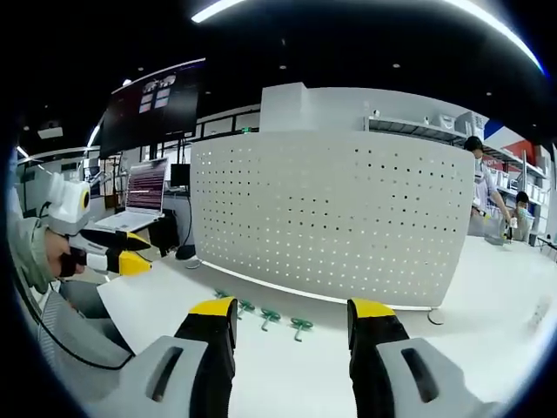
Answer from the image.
1. I want to know how far the surface at 349,211 is from the camera. [mm] A rough figure will do. Tell me briefly.
Close to 341 mm.
2. The surface at 263,367 closer than the surface at 376,205? Yes or no?
yes
3. How far into the scene is the surface at 177,295, counting from the camera (mm)? A rough figure will do. Tell me briefly.
Looks like 355 mm.
4. What's the spatial distance between the surface at 263,367 and the surface at 405,160 (mm)? A rough figure will do. Tell me briefly.
429 mm or so.
